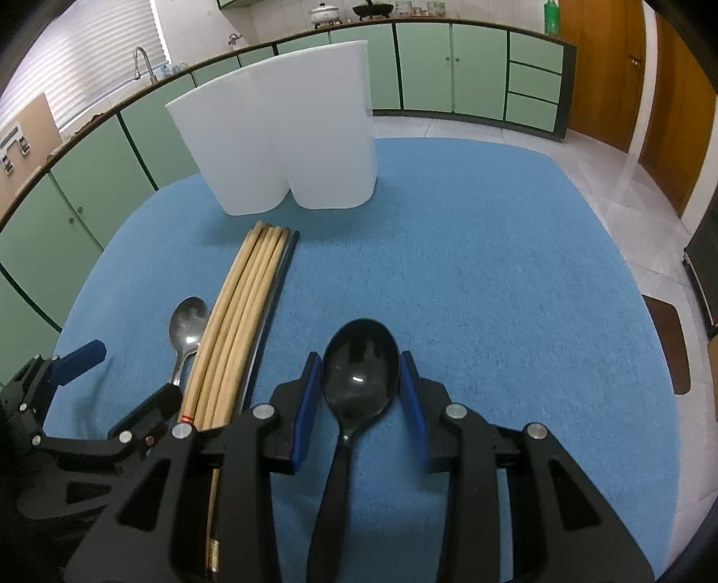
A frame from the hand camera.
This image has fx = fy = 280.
[request] which of the blue cloth table cover at (x=494, y=268) and pixel (x=526, y=124) does the camera see from farther away
[reply] pixel (x=526, y=124)
[request] Can you see whether pixel (x=521, y=124) or the black plastic spoon at (x=360, y=382) is farther from the camera?
[reply] pixel (x=521, y=124)
[request] Estimate the distance between the camera and pixel (x=308, y=362). [millimetres]
[reply] 111
[request] Pixel (x=161, y=189) or pixel (x=203, y=413), which one's closer?
[reply] pixel (x=203, y=413)
[request] Find the distance between pixel (x=521, y=219) and the camera. [millimetres]
[reply] 168
[request] Estimate depth: pixel (x=374, y=253). [millimetres]
[reply] 165
